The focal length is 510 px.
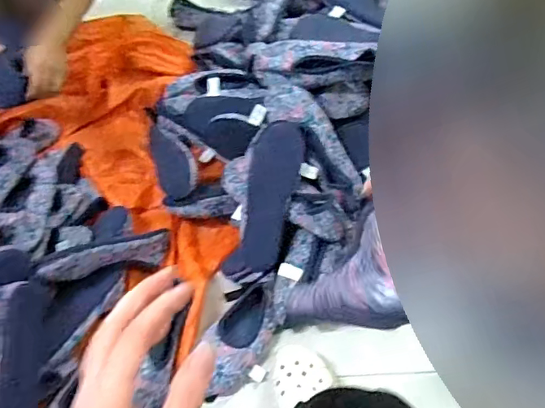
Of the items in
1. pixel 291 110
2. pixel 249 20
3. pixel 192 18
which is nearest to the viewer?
pixel 291 110

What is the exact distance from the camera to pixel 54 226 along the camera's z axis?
2.914 ft

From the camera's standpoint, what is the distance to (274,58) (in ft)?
3.077

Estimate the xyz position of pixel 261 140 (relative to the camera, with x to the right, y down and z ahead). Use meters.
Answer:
(-0.019, -0.112, 0.890)

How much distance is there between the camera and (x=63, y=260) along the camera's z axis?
31.80 inches

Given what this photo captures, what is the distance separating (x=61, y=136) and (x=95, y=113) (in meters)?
0.091

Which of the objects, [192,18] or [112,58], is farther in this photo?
[192,18]

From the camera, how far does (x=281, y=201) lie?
89.9 cm

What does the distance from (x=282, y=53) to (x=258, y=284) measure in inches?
16.80

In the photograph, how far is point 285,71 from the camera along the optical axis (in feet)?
3.049

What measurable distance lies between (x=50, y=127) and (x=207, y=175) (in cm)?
38.4

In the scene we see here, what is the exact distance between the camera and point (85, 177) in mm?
1049

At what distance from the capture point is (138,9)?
156.1 cm

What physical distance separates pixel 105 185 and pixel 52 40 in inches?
11.57

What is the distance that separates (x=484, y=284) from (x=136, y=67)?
86.2cm

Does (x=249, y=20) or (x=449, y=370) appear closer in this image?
(x=449, y=370)

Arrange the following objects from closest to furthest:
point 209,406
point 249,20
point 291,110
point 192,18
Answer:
point 209,406 → point 291,110 → point 249,20 → point 192,18

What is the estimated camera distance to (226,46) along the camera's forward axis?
1.104 m

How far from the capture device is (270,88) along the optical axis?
945mm

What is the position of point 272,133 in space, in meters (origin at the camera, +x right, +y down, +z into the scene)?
(-0.001, -0.124, 0.890)

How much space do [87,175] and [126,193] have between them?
0.094 m

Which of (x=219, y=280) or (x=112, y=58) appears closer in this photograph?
(x=219, y=280)

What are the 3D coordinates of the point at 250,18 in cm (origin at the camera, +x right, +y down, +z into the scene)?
(-4.6, -39.9, 108.4)
